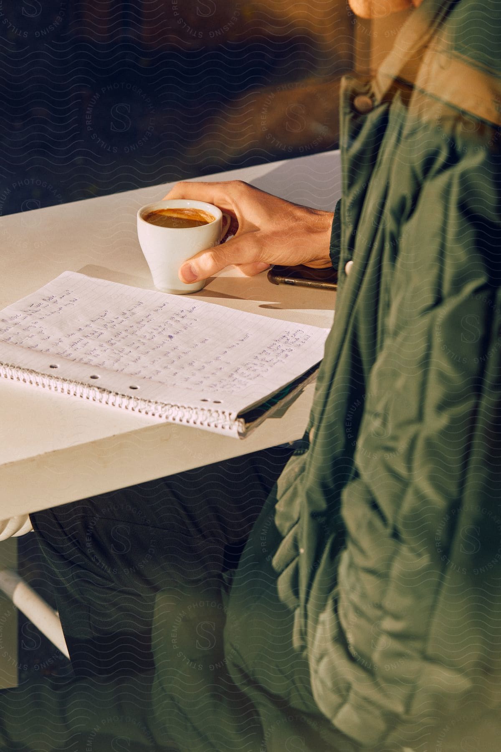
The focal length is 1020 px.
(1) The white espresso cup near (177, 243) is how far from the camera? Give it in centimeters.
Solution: 87.0 centimeters.
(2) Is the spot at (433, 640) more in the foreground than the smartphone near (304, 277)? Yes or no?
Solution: Yes.
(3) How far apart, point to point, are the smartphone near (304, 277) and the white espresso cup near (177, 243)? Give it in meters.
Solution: 0.127 meters.
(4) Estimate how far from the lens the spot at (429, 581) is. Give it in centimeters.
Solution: 66.7 centimeters.
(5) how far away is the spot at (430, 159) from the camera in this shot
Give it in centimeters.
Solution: 60.6 centimeters.
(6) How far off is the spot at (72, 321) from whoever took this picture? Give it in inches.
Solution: 32.5 inches.
